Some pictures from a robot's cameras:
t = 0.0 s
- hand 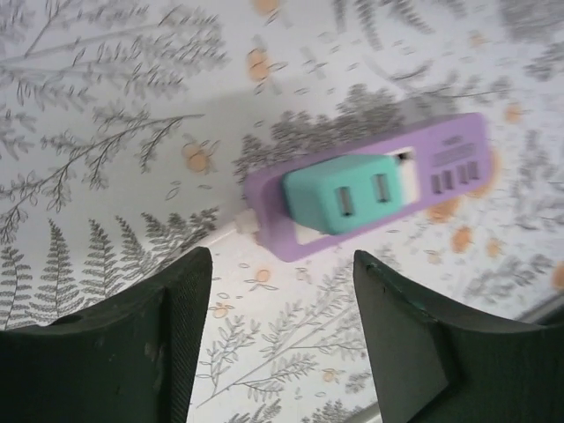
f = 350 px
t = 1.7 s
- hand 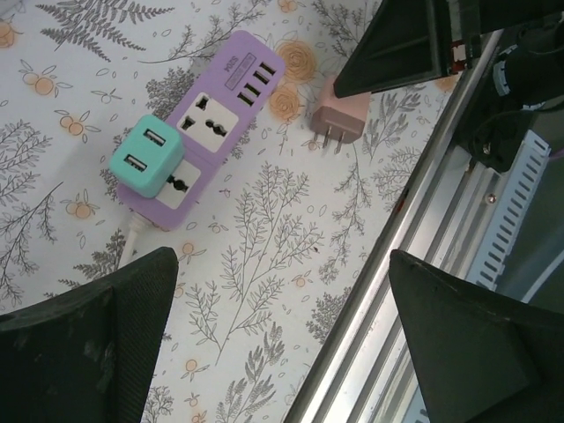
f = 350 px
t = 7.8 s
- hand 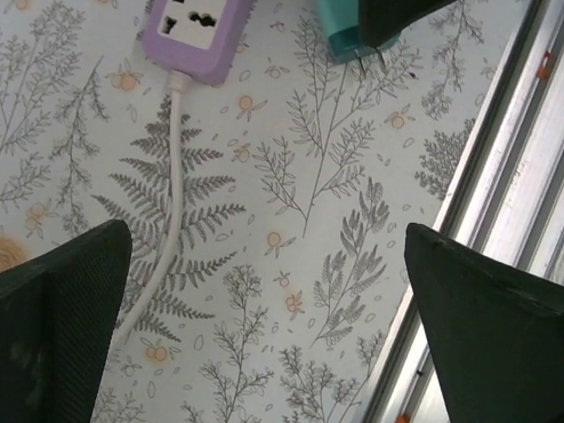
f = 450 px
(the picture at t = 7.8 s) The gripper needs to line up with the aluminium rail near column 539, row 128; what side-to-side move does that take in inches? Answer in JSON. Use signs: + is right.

{"right_in": 6.6}

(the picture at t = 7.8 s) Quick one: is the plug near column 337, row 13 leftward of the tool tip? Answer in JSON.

{"value": false}

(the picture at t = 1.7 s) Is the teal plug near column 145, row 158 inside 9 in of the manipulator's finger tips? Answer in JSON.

{"value": true}

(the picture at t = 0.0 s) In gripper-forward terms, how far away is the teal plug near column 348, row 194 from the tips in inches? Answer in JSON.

{"value_in": 0.6}

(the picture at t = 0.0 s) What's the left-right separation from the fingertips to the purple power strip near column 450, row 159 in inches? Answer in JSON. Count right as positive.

{"right_in": 4.1}

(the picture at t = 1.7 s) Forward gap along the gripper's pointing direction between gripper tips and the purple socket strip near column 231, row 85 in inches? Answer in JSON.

{"value_in": 6.1}

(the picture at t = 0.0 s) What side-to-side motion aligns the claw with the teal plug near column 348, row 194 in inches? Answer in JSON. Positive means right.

{"right_in": 1.1}

